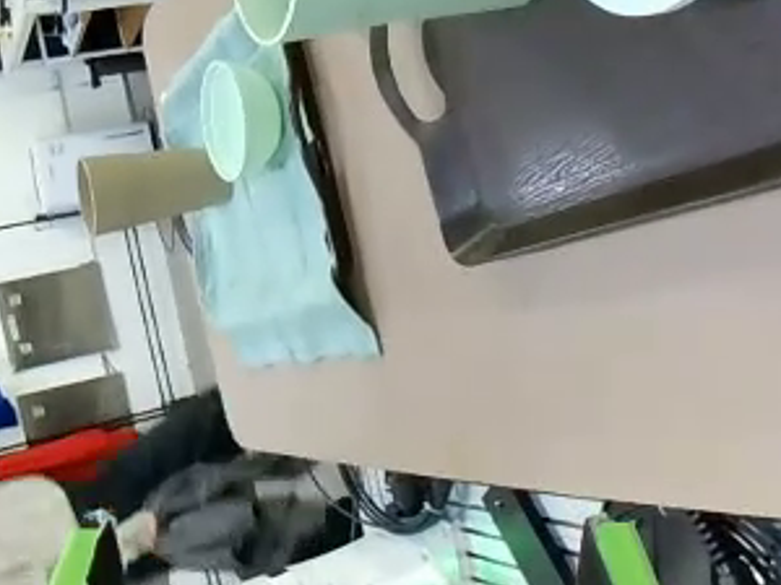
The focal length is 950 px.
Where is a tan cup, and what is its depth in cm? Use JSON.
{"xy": [126, 193], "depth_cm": 95.6}
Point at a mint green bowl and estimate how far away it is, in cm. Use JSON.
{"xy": [240, 115], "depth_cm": 82.2}
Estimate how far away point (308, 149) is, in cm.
78.2
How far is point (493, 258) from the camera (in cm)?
57.2
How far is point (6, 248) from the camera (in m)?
4.39
